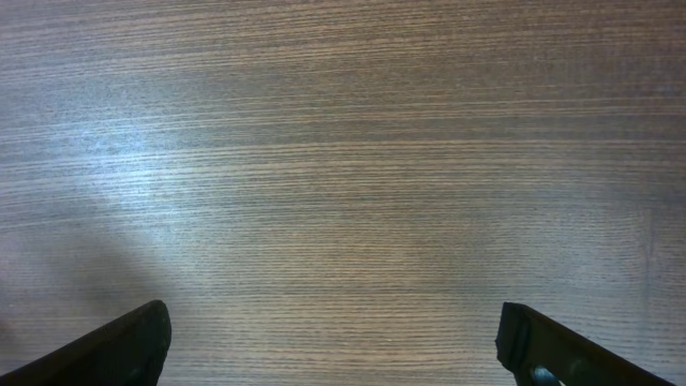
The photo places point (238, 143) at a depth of 9.3 inches.
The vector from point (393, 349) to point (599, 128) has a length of 7.7 inches.
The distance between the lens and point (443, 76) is 8.9 inches.
